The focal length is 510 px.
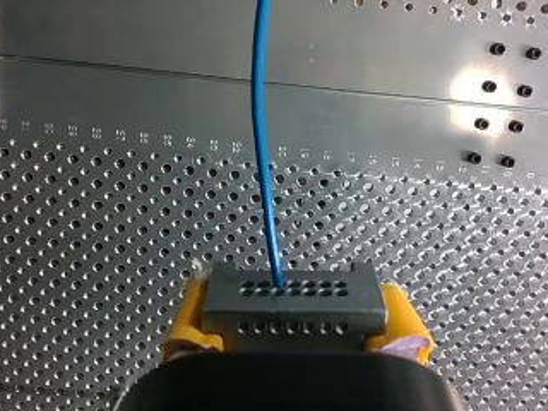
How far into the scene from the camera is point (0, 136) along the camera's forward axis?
450mm

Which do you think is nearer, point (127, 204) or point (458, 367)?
point (127, 204)

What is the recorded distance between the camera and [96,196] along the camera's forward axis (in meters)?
0.464

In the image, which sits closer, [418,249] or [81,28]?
[81,28]

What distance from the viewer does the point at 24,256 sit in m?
0.481

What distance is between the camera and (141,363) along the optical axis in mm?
516

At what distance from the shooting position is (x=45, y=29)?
16.75 inches

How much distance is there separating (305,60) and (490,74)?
15.4 cm

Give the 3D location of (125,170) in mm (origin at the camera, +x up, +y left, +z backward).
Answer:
(31, 129, -456)

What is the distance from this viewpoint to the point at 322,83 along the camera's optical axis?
43.3 centimetres

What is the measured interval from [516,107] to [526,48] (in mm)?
47

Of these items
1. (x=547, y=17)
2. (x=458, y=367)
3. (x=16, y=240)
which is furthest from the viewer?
(x=458, y=367)

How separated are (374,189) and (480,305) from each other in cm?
15.8

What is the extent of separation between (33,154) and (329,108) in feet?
0.847

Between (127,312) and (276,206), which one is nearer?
(276,206)

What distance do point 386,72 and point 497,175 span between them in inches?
5.33

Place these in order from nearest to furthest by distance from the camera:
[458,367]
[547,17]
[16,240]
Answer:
[547,17] < [16,240] < [458,367]

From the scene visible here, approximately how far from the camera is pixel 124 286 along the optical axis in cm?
49.1

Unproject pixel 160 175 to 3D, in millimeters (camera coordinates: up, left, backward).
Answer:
(26, 100, -457)

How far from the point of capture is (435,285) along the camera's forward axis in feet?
1.585

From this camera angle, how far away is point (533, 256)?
47.3 centimetres

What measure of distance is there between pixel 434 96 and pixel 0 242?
405mm

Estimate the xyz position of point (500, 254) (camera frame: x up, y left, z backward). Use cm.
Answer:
(-4.5, -21.1, -47.5)
